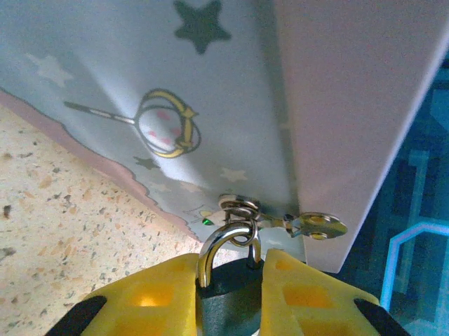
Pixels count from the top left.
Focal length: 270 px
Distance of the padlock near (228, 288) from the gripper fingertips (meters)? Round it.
0.01 meters
